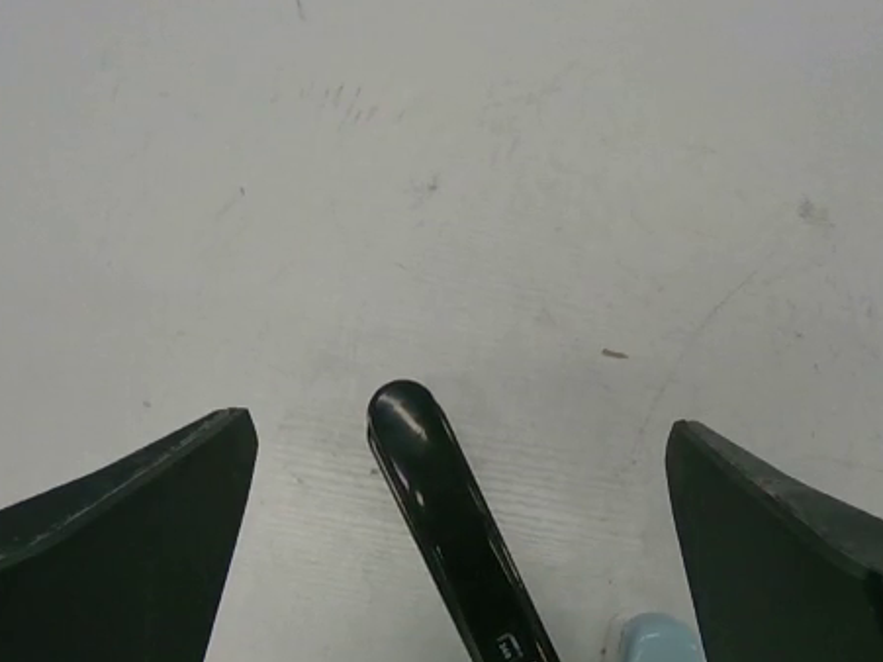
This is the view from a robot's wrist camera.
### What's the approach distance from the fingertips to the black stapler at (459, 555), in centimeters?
I'd say 4.0 cm.

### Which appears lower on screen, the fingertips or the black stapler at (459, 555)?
The black stapler at (459, 555) is lower in the 2D image.

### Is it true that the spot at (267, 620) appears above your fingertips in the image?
No.

